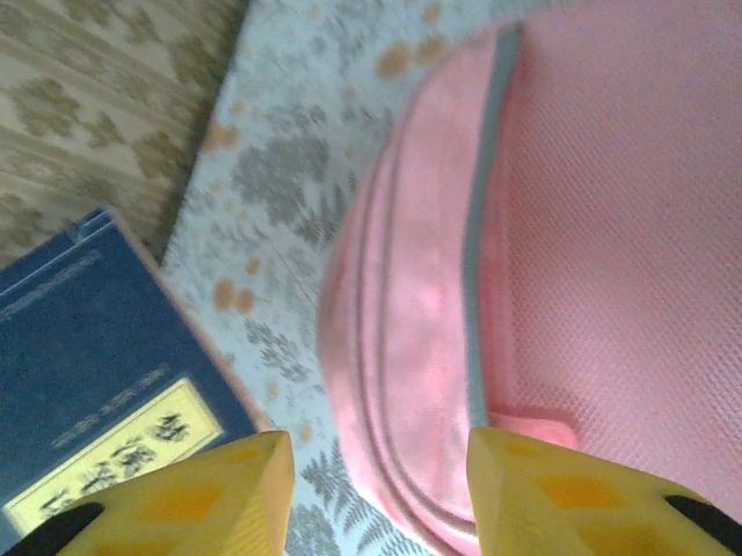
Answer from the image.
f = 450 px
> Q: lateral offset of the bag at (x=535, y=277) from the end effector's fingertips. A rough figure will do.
6 cm right
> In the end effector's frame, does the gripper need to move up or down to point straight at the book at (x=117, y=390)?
down
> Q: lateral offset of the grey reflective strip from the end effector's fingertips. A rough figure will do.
6 cm right
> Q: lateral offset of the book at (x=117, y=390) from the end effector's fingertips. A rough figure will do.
11 cm left
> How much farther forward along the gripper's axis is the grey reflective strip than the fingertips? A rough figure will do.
16 cm
